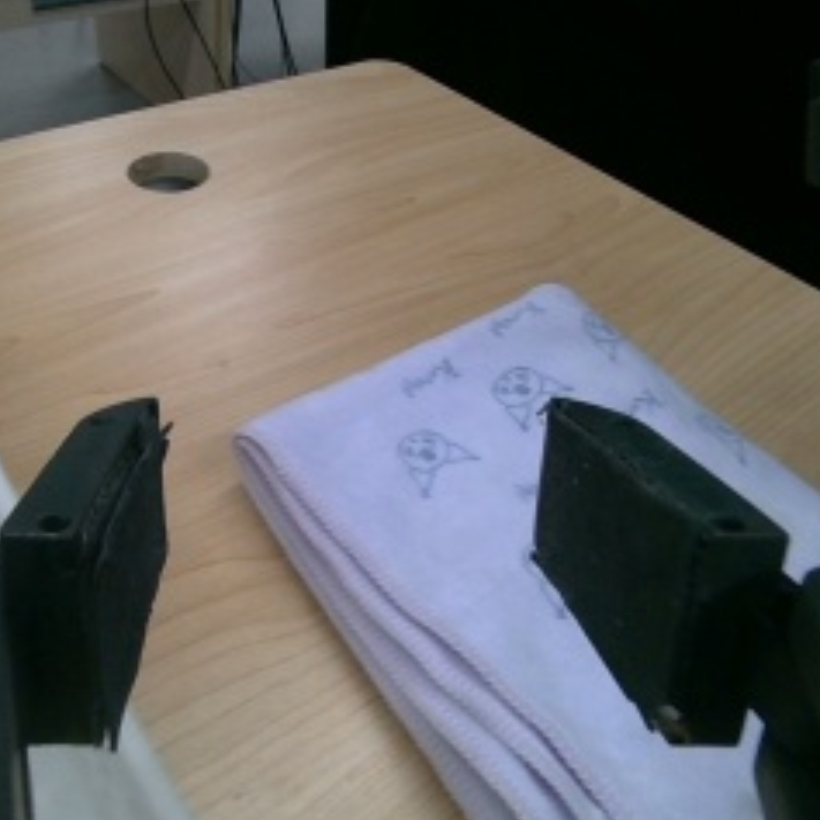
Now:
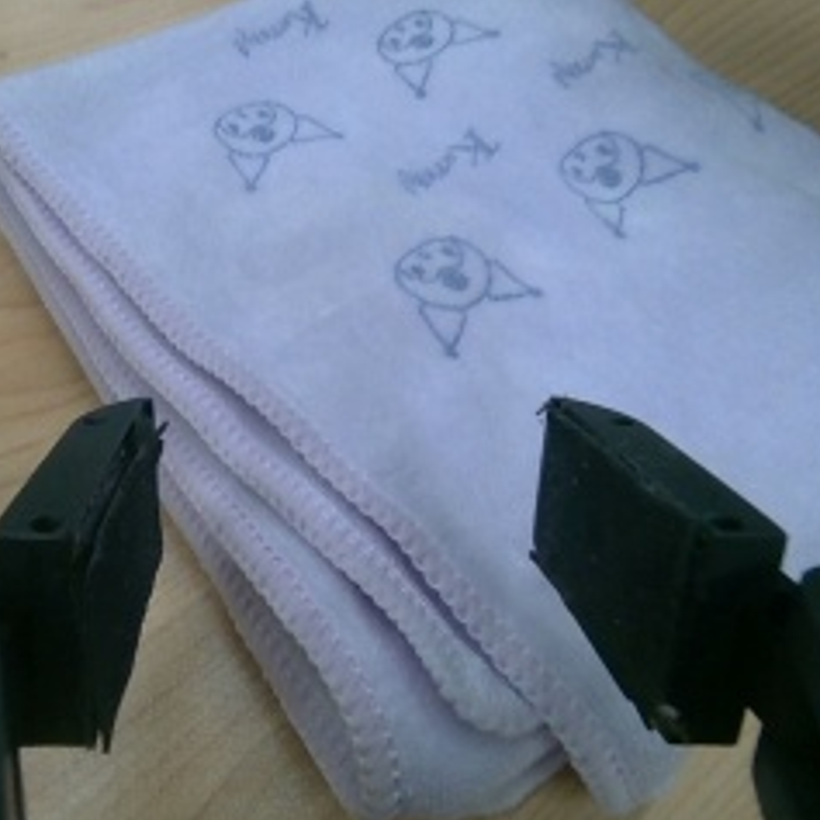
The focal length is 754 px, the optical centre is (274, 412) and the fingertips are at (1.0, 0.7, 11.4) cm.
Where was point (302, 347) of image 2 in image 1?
[477, 611]
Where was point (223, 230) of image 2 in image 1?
[414, 525]
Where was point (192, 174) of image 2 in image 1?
[390, 485]
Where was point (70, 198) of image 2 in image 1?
[323, 503]
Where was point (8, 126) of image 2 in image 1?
[278, 450]
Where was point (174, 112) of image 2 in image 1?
[372, 439]
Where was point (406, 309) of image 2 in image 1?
[533, 585]
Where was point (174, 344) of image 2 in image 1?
[399, 605]
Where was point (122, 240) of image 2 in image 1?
[357, 533]
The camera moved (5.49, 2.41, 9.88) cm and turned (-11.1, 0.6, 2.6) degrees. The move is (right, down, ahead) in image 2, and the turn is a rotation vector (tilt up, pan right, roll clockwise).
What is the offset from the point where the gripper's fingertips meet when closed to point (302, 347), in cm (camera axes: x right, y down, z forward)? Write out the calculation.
Match in image 1: (477, 611)
Lens distortion: small
With the camera's turn undone = (477, 611) rotated by (11.1, -0.6, -2.6) degrees = (468, 451)
Parallax in x = 468 - 302 = 166 px
Pixels from centre = 468 - 274 = 194 px
Depth = (focal length * move right - pixels from centre * move ahead) / parallax = (754 * 5.49 - 194 * 9.88) / 166 = (4139.46 - 1916.72) / 166 = 2222.74 / 166 = 13.4 cm
Right of the camera = (x - centre x) * depth / focal length = (302 - 274) * 13.4 / 754 = 0.5 cm
Down from the camera = (y - centre y) * depth / focal length = (347 - 412) * 13.4 / 754 = -1.2 cm
From the fingertips = (right, down, depth) - fingertips = (0.5, -1.2, 13.4) - (1.0, 0.7, 11.4) = (-0.5, -1.9, 2.0) cm
Is that point where the fingertips would close? no
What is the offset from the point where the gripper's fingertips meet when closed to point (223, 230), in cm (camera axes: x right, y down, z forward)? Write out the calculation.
Match in image 1: (414, 525)
Lens distortion: small
With the camera's turn undone = (414, 525) rotated by (11.1, -0.6, -2.6) degrees = (406, 372)
Parallax in x = 406 - 223 = 183 px
Pixels from centre = 406 - 274 = 132 px
Depth = (focal length * move right - pixels from centre * move ahead) / parallax = (754 * 5.49 - 132 * 9.88) / 183 = (4139.46 - 1304.16) / 183 = 2835.3 / 183 = 15.5 cm
Right of the camera = (x - centre x) * depth / focal length = (223 - 274) * 15.5 / 754 = -1.0 cm
Down from the camera = (y - centre y) * depth / focal length = (230 - 412) * 15.5 / 754 = -3.7 cm
From the fingertips = (right, down, depth) - fingertips = (-1.0, -3.7, 15.5) - (1.0, 0.7, 11.4) = (-2.0, -4.4, 4.1) cm
Is that point where the fingertips would close? no
